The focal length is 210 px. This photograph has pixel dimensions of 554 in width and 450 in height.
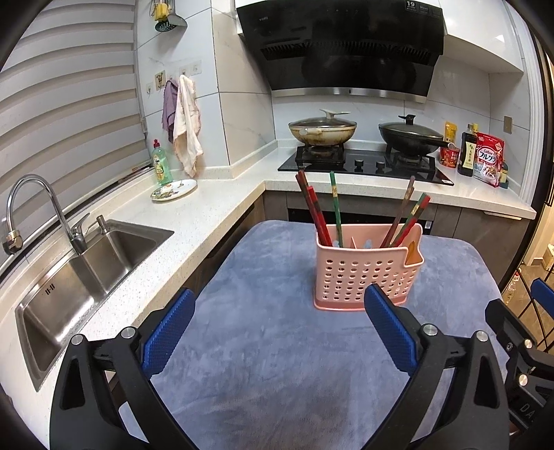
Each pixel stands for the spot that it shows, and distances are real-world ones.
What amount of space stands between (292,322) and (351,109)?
1164mm

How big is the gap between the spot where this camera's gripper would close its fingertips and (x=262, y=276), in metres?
0.33

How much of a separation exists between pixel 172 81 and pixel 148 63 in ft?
0.76

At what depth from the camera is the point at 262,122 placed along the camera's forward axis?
1.07m

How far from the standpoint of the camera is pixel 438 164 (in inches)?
34.94

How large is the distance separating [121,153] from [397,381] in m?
1.19

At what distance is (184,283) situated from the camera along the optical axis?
442 millimetres

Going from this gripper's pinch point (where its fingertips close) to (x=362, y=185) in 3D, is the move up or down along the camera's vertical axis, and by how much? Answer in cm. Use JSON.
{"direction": "up", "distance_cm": 17.1}

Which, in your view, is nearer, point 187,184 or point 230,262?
point 230,262

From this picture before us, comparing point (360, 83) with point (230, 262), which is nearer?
point (230, 262)

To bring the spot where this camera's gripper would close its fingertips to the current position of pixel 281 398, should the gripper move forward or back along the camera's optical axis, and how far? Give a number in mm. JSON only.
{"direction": "forward", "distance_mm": 99}

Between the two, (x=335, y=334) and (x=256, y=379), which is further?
(x=335, y=334)

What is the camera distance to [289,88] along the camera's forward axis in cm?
103.1

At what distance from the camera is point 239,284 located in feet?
1.43

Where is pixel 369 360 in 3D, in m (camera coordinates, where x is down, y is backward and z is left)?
(0.215, -0.263, -0.145)

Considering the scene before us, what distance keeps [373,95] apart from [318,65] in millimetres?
338

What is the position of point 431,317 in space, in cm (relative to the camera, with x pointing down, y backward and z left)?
(17.7, -30.0, -29.4)

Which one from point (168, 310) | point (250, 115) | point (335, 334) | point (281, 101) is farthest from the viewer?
point (281, 101)

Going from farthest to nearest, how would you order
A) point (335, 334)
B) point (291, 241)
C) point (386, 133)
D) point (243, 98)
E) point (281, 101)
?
point (281, 101) → point (243, 98) → point (386, 133) → point (291, 241) → point (335, 334)

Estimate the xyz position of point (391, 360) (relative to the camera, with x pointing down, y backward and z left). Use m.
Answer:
(0.217, -0.255, -0.182)

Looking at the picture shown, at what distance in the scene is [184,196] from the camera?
2.453ft

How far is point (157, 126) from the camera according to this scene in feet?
2.68

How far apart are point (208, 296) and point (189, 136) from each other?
637 mm

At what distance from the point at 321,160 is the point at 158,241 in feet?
2.45

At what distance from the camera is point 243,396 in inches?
9.20

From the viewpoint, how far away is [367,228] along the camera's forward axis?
0.33 m

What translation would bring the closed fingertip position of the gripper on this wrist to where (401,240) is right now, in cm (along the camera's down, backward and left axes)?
(-1.1, -15.8, -19.1)
